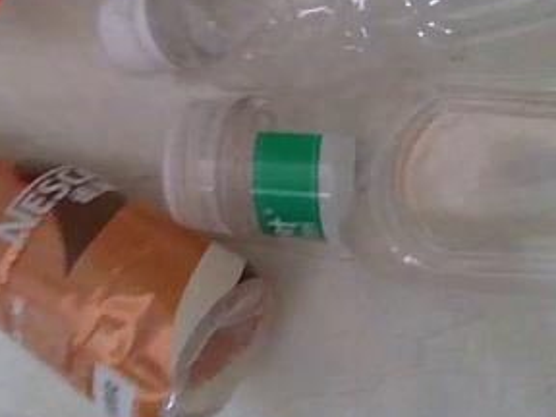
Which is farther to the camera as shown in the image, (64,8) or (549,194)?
(64,8)

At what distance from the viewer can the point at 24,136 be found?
0.928 ft

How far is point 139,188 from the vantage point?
0.27m

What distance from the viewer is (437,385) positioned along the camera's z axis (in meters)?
0.24

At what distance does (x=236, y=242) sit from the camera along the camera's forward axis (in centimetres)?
25.7

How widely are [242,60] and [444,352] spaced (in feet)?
0.38

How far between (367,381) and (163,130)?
0.359ft

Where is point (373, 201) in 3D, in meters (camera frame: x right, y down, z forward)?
(0.031, -0.002, 0.246)

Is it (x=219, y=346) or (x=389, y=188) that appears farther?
(x=389, y=188)

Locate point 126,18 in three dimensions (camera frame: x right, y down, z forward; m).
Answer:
(-0.047, -0.059, 0.230)

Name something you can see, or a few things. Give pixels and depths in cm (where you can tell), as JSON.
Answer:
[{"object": "clear green-labelled bottle", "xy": [514, 192]}, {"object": "brown-labelled bottle", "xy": [70, 257], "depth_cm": 21.5}]

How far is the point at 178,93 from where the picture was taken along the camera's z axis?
26.3 centimetres

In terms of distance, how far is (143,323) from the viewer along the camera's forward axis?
0.20m

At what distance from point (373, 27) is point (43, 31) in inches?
4.89

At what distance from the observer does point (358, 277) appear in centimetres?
24.9

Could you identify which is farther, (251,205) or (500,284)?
(500,284)

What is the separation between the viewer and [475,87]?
0.765 feet

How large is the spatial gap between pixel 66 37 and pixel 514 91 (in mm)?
158
